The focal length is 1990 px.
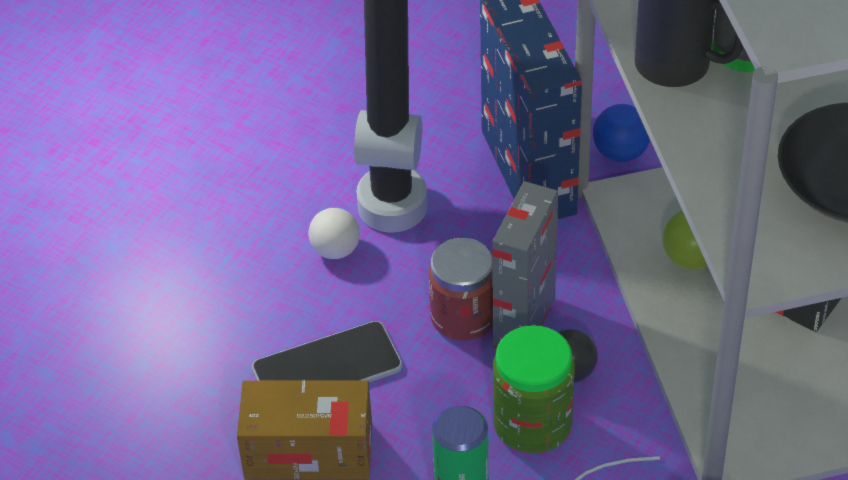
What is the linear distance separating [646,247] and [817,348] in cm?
22.3

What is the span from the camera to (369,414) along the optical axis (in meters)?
2.02

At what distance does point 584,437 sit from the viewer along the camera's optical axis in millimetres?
2040

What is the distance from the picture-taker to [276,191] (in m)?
2.28

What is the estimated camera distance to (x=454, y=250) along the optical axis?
82.19 inches

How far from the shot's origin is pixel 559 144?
2.15 m

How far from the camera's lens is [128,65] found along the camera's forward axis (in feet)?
7.97

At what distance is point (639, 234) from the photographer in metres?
2.21

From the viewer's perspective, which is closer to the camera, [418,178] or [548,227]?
[548,227]

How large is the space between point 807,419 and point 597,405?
21.4 cm

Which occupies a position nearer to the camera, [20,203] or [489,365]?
[489,365]

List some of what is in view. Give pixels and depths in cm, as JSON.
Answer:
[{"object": "ball", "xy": [334, 233], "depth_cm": 217.1}]

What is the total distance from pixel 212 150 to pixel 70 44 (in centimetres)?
26.7

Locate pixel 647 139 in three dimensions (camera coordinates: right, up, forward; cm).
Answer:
(25.4, 11.4, 226.4)

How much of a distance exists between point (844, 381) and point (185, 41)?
917mm

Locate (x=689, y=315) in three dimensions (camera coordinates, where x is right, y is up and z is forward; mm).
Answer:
(284, -81, 2127)

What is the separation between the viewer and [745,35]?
1570 millimetres
